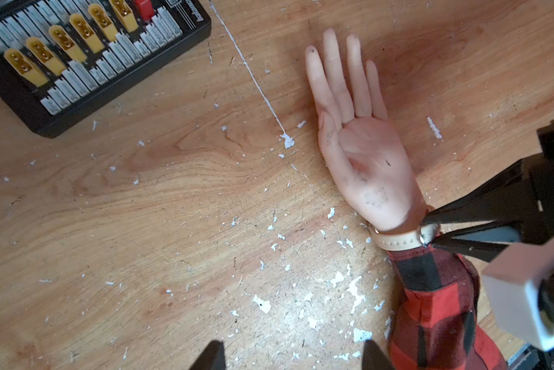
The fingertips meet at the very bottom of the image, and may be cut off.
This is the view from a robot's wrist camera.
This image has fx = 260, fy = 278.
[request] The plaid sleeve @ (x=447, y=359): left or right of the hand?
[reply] Right, no doubt.
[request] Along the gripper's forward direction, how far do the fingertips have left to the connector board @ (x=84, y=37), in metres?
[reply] The connector board @ (x=84, y=37) is 0.142 m ahead.
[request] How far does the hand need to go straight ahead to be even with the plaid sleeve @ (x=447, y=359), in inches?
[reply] Looks like 3.4 in.
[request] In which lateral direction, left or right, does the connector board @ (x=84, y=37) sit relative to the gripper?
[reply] left
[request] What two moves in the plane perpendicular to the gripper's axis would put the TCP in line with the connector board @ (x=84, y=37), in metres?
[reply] Move the gripper 0.139 m to the left and 0.101 m up.
